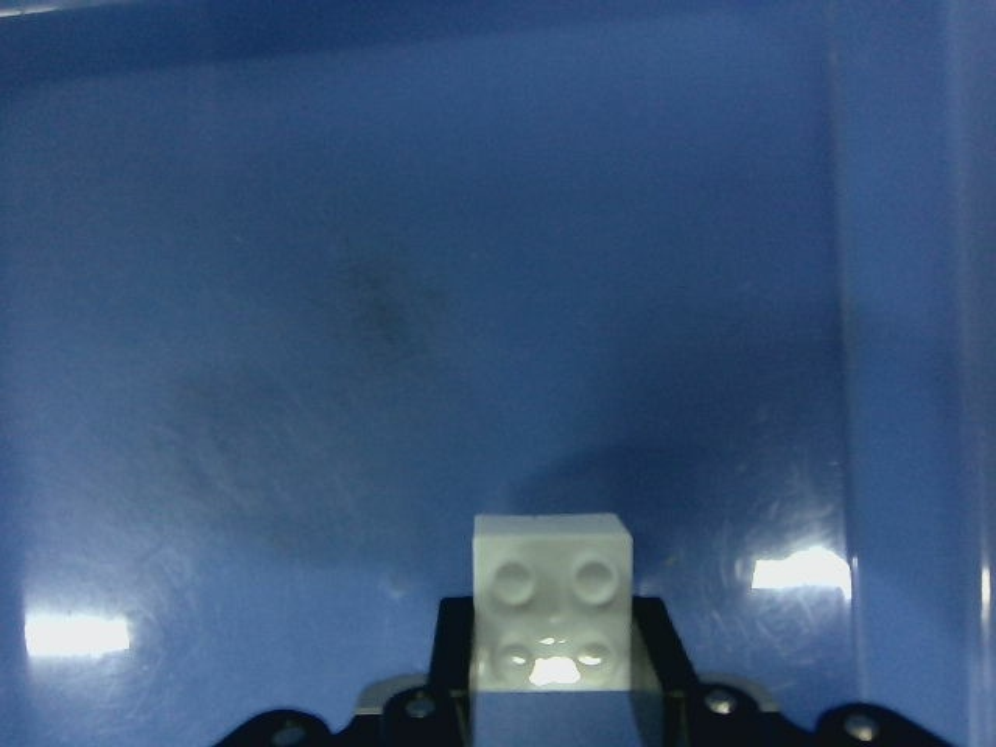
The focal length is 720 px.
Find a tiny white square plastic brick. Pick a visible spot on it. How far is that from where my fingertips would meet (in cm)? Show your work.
Where the fingertips would meet: pixel (557, 634), depth: about 16.0 cm
Tiny white square plastic brick: pixel (551, 575), depth: about 14.8 cm
Ahead = object depth - fingertip depth = 14.8 - 16.0 = -1.2 cm
Right of the fingertips: about -0.2 cm
Down from the fingertips: about -1.7 cm
Straight-line distance = sqrt(ahead^2 + right^2 + down^2) = sqrt((-1.2)^2 + (-0.2)^2 + (-1.7)^2) = 2.1 cm
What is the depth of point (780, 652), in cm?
17.1
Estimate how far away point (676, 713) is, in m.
0.117
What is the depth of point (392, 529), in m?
0.172
